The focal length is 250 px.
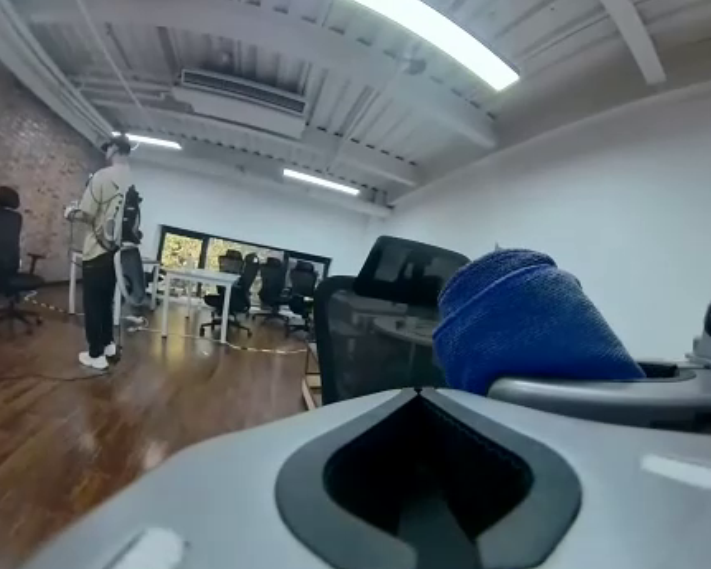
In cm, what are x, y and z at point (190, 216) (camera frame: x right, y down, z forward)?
(-311.1, -118.7, 437.2)

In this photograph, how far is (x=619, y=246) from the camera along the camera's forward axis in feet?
3.65

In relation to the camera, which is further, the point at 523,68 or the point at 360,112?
the point at 360,112

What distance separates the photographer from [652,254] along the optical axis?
885 mm

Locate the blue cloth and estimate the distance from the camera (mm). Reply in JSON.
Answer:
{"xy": [527, 324], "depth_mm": 90}

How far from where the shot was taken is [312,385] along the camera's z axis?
202.6 cm

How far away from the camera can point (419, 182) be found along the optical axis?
147.36 inches

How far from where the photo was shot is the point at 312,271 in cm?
417.4

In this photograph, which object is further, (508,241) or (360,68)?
(508,241)

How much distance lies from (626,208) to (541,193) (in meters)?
0.81

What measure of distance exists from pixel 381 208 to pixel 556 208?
11.354ft

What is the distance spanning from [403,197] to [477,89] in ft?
8.01

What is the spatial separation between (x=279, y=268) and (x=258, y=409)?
3.22m

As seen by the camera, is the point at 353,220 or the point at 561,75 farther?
the point at 353,220

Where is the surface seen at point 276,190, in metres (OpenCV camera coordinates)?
(-1.579, -1.780, 4.716)

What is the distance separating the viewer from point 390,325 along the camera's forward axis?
664 millimetres

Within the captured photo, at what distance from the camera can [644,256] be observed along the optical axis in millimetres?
939

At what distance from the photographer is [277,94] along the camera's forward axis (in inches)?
90.59
